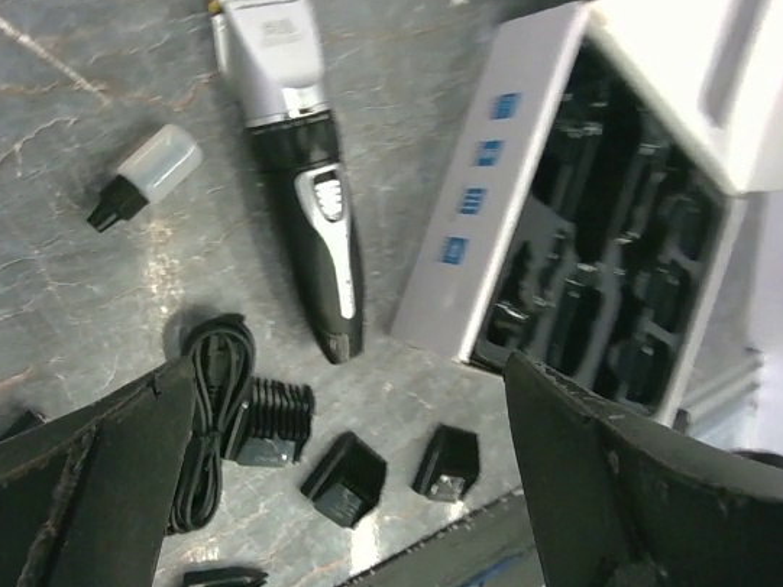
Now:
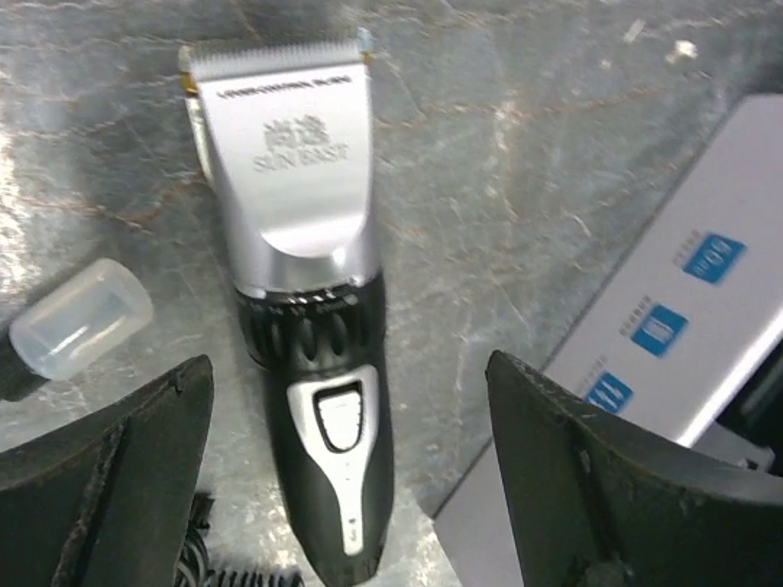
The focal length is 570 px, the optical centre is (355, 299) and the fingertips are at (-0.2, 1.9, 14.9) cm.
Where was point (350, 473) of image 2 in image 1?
[339, 241]
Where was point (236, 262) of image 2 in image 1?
[255, 104]
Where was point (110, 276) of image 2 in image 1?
[175, 133]
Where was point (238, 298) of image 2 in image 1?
[254, 135]
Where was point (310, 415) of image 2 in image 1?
[311, 195]
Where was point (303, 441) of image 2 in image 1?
[307, 216]
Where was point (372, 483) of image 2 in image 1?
[354, 259]
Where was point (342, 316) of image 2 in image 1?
[323, 125]
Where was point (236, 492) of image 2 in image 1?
[257, 312]
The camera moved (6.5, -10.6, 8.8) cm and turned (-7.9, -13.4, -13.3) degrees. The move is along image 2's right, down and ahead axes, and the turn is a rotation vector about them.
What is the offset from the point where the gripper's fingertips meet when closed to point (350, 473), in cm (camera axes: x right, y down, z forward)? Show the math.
Same point in image 1: (339, 241)
Lens distortion: small
With the camera's turn undone = (339, 241) rotated by (7.9, 13.4, 13.3) degrees = (498, 172)
Parallax in y = 172 - 473 = -301 px
Pixels from centre = 172 - 299 = -127 px
Depth = (focal length * move down - pixels from centre * move ahead) / parallax = (570 * (-10.6) - (-127) * 8.8) / (-301) = (-6042 - (-1117.6)) / (-301) = -4924.4 / (-301) = 16.4 cm
Right of the camera = (x - centre x) * depth / focal length = (350 - 355) * 16.4 / 570 = -0.1 cm
Down from the camera = (y - centre y) * depth / focal length = (473 - 299) * 16.4 / 570 = 5.0 cm
From the fingertips = (right, down, depth) - fingertips = (-0.1, 5.0, 16.4) - (-0.2, 1.9, 14.9) = (0.1, 3.1, 1.5) cm
Between the fingers? no
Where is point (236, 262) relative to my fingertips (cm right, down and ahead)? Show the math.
Same point in image 1: (255, 104)
Lens distortion: small
With the camera's turn undone = (255, 104) rotated by (7.9, 13.4, 13.3) degrees = (446, 9)
Parallax in y = 9 - 262 = -253 px
Pixels from centre = 9 - 299 = -290 px
Depth = (focal length * move down - pixels from centre * move ahead) / parallax = (570 * (-10.6) - (-290) * 8.8) / (-253) = (-6042 - (-2552)) / (-253) = -3490 / (-253) = 13.8 cm
Right of the camera = (x - centre x) * depth / focal length = (236 - 355) * 13.8 / 570 = -2.9 cm
Down from the camera = (y - centre y) * depth / focal length = (262 - 299) * 13.8 / 570 = -0.9 cm
From the fingertips = (right, down, depth) - fingertips = (-2.9, -0.9, 13.8) - (-0.2, 1.9, 14.9) = (-2.7, -2.8, -1.1) cm
Between the fingers? no
